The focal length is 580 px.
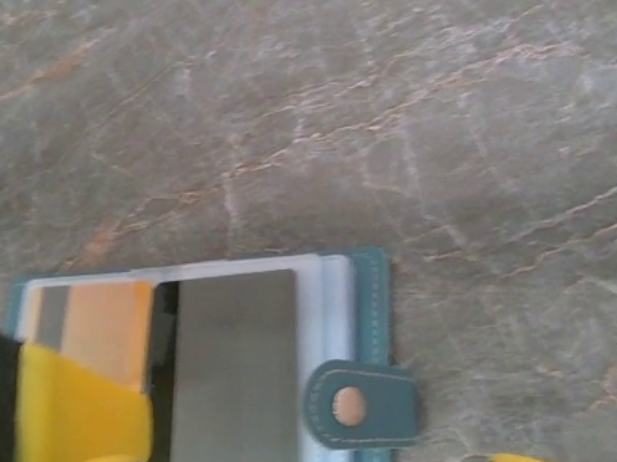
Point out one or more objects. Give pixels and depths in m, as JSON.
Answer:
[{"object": "grey card", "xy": [234, 409], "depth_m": 0.184}]

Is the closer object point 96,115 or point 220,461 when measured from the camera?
point 220,461

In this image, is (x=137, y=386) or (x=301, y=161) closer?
(x=137, y=386)

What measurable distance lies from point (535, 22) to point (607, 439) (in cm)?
14.0

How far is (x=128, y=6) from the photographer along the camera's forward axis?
278mm

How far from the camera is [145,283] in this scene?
21.1 centimetres

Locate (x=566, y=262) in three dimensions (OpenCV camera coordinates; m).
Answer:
(0.079, 0.010, 0.175)

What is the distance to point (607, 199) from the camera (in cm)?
17.7

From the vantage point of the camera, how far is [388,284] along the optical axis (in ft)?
0.62

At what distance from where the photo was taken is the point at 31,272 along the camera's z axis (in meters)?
0.24

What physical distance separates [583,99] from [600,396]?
0.10 meters

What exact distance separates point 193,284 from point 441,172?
9.5 centimetres

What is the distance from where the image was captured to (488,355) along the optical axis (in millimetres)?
173

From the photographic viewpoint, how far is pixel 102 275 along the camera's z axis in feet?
0.72

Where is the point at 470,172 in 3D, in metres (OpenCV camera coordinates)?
(0.054, -0.019, 0.194)

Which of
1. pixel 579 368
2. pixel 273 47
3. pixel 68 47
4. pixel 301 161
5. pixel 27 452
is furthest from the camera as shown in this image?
pixel 68 47

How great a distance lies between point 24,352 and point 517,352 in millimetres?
135

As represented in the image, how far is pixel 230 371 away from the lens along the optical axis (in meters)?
0.19
